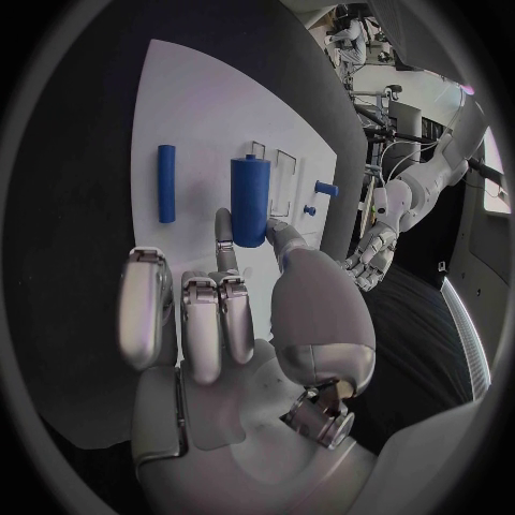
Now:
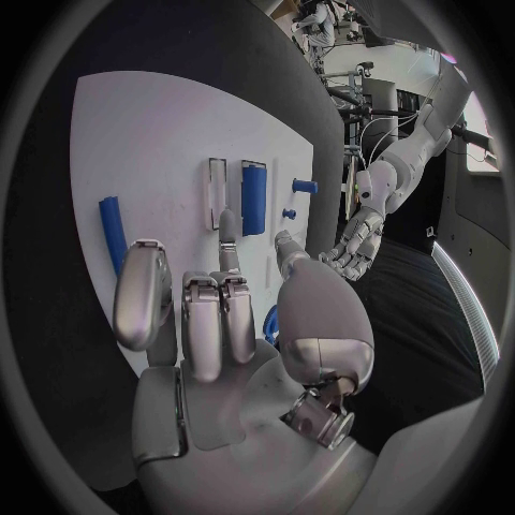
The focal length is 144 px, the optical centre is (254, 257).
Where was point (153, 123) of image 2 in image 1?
[210, 100]
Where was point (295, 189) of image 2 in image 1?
[317, 190]
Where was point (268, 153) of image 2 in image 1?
[298, 152]
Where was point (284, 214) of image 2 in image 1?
[305, 209]
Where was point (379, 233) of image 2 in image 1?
[392, 249]
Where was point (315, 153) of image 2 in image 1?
[338, 163]
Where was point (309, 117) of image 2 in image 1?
[335, 128]
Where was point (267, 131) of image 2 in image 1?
[299, 132]
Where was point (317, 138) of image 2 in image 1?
[340, 149]
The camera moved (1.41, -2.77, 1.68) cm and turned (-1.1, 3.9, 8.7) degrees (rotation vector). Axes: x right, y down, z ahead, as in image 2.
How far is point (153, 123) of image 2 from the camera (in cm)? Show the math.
Match in image 1: (210, 100)
Lens distortion: too large to triangulate
Depth by eye ~ 7.8 cm
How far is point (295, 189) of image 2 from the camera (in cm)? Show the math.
Match in image 1: (317, 190)
Lens distortion: too large to triangulate
Depth by eye ~ 22.9 cm
